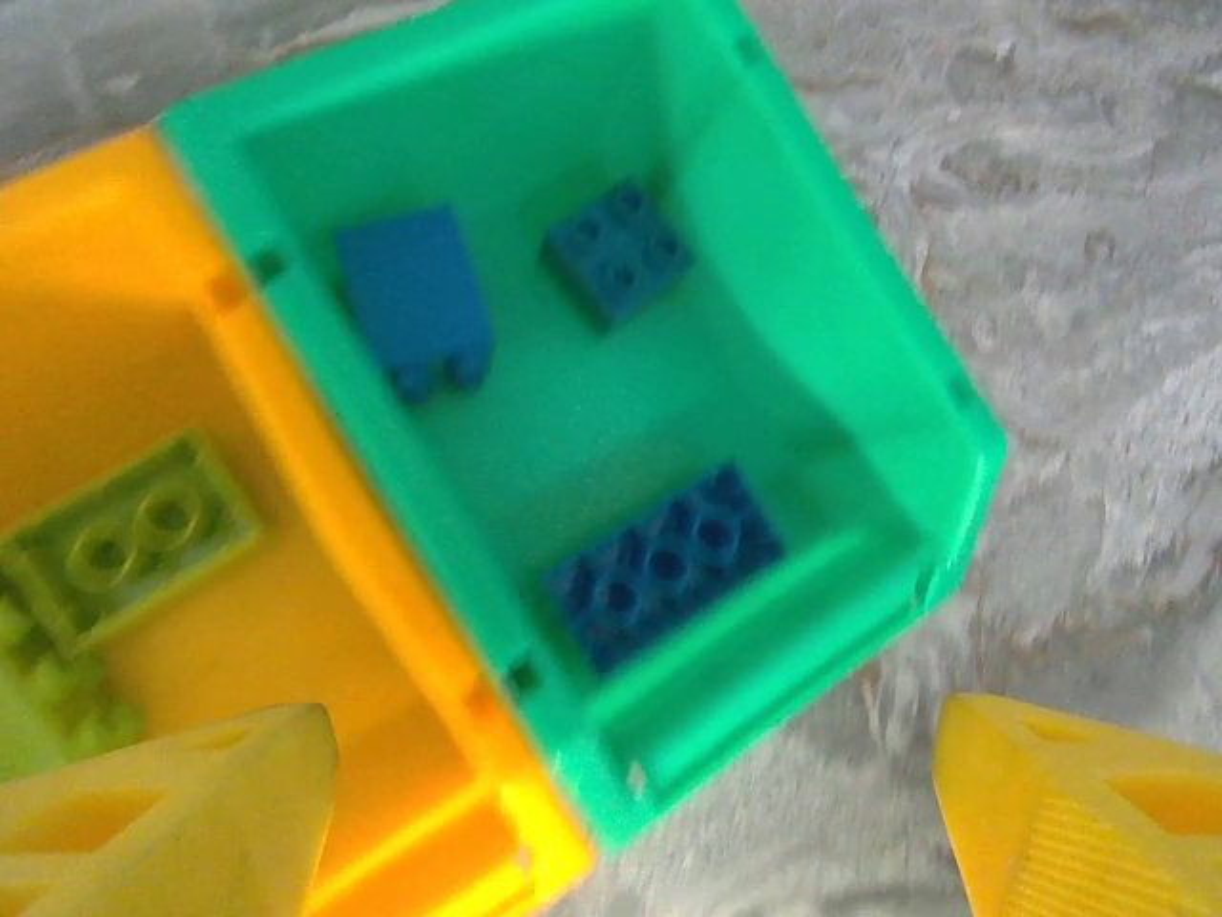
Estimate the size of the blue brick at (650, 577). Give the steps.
Physical size ≈ 6.2 cm
Edge pixels: (569, 628), (760, 509)
Size in the image = √((760 - 569)² + (628 - 509)²) = 225 px
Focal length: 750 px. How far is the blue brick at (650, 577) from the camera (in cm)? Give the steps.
Depth = focal length · physical size / size in the image = 750 · 6.2 / 225 = 20.7 cm
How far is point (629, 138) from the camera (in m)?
0.214
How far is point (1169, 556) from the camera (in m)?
0.265
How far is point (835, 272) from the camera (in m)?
0.171
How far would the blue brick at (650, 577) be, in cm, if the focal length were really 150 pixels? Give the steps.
Depth = focal length · physical size / size in the image = 150 · 6.2 / 225 = 4.1 cm
